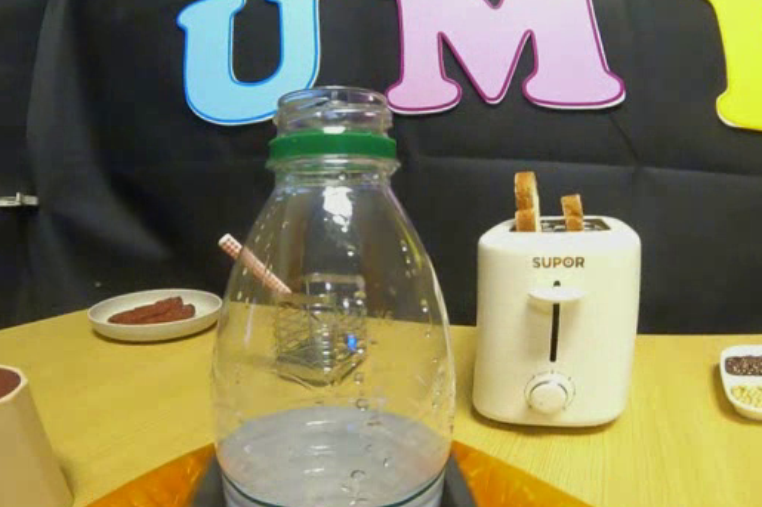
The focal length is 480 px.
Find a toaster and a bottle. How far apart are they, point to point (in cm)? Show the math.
Toaster: at (557, 278), depth: about 29.0 cm
Bottle: at (333, 367), depth: about 10.0 cm
Difference in the image plane: about 14.3 cm
Depth difference = 29.0 - 10.0 = 19.0 cm
Distance = sqrt(difference in the image plane^2 + depth difference^2) = sqrt(14.3^2 + 19.0^2) = 23.8 cm
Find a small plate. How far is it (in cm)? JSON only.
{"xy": [136, 333], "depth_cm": 56.4}
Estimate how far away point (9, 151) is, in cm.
93.4
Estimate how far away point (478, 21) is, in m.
0.592
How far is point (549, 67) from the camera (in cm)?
56.5
